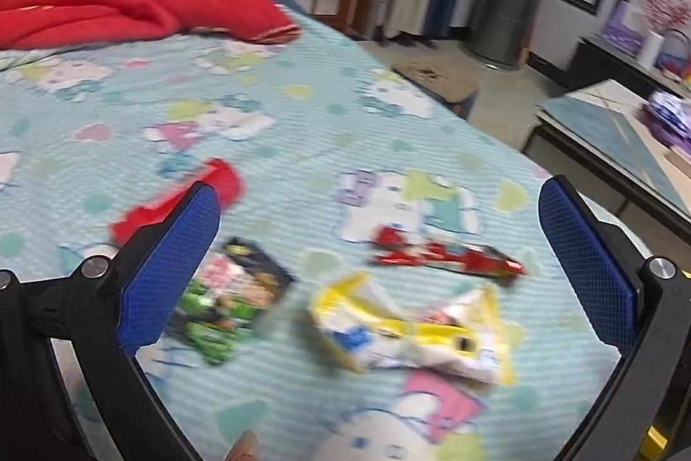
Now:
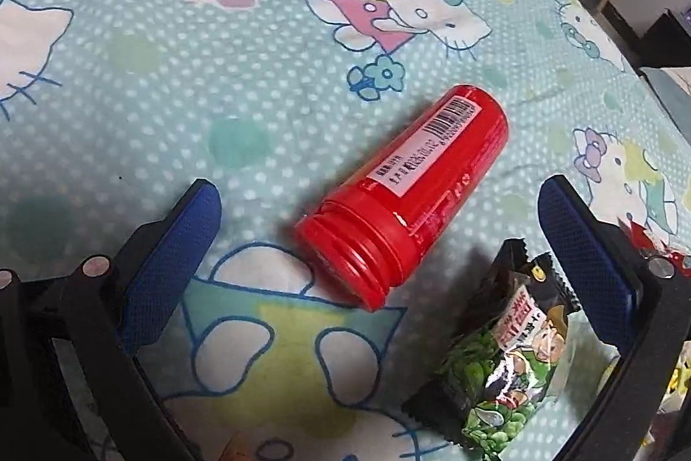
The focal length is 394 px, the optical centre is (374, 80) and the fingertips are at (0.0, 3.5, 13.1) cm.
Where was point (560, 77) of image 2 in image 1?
[338, 140]
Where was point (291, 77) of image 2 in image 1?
[126, 171]
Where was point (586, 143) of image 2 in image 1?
[354, 181]
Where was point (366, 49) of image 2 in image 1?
[171, 151]
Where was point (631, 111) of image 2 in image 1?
[426, 148]
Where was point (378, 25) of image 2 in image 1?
[183, 136]
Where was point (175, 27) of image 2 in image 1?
[70, 154]
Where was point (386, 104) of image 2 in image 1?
[176, 178]
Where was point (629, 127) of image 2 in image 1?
[419, 160]
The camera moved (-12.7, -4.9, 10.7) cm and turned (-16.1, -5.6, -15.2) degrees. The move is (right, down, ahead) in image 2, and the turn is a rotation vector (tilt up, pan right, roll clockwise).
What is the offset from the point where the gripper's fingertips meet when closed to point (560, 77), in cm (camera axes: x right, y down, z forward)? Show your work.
Same point in image 1: (338, 140)
Lens distortion: too large to triangulate
Depth ≈ 25.2 cm
Right of the camera ≈ 12.9 cm
Down from the camera ≈ -0.2 cm
From the fingertips = (right, down, depth) - fingertips = (12.9, -0.2, 25.2) - (0.0, 3.5, 13.1) = (12.9, -3.7, 12.1) cm
If I closed now, would that point be between the fingertips? no
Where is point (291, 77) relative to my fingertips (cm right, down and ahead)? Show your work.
Same point in image 1: (126, 171)
Lens distortion: too large to triangulate
Depth ≈ 15.5 cm
Right of the camera = (x - centre x) × depth / focal length = (291 - 374) × 15.5 / 394 = -3.3 cm
Down from the camera = (y - centre y) × depth / focal length = (77 - 80) × 15.5 / 394 = -0.1 cm
From the fingertips = (right, down, depth) - fingertips = (-3.3, -0.1, 15.5) - (0.0, 3.5, 13.1) = (-3.3, -3.6, 2.4) cm
If I closed now, would that point be between the fingertips? no
